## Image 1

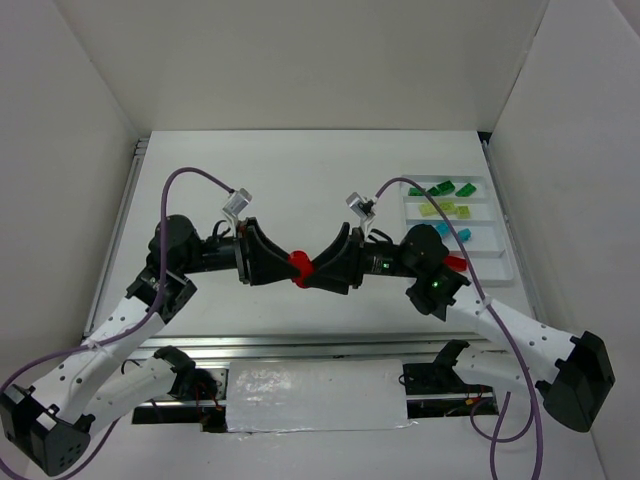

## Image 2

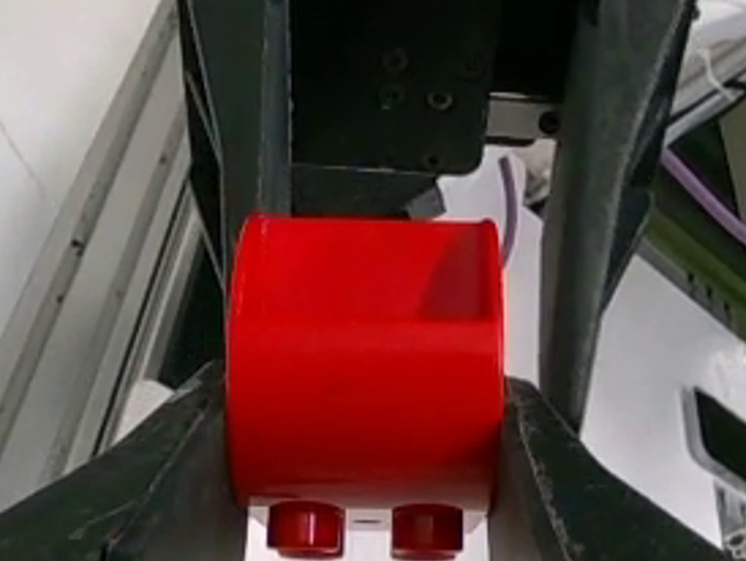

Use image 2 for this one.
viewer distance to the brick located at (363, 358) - 12.5 cm
